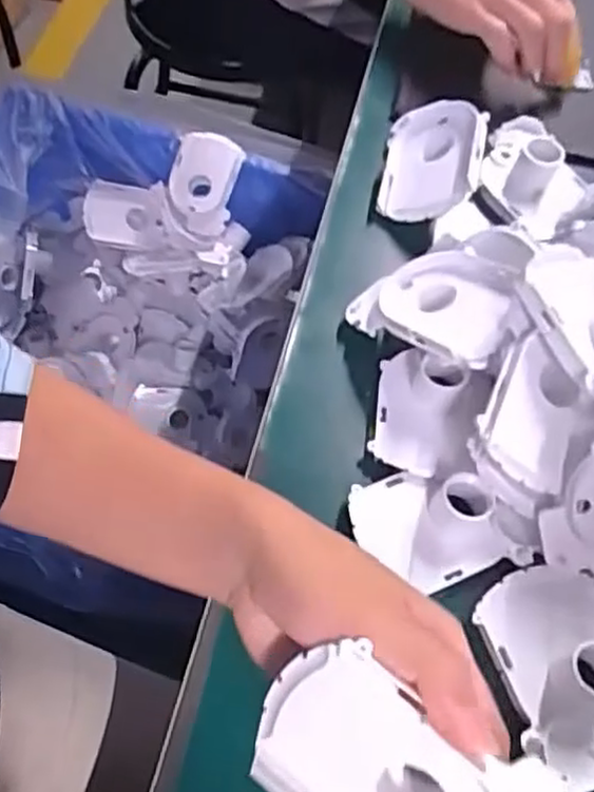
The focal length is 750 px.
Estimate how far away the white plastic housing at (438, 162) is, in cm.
51.0
